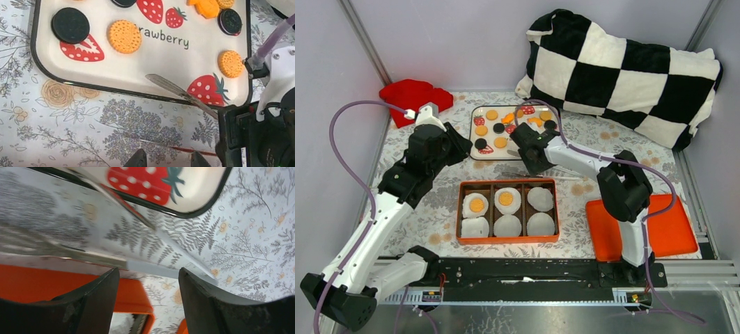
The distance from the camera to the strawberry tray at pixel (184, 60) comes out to 19 in.
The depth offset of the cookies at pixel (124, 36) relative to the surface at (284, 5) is -4 in.
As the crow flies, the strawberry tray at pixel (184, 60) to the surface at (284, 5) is 9 in.
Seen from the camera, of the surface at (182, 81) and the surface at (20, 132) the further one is the surface at (182, 81).
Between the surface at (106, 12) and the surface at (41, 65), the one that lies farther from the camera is the surface at (106, 12).
